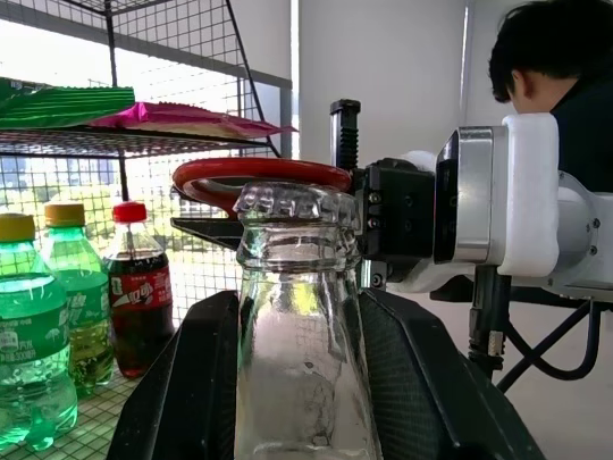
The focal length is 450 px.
What would the coordinates of the cola bottle be in the camera's reference frame (x forward, y left, z up), in inches? (15.1, 4.2, 0.4)
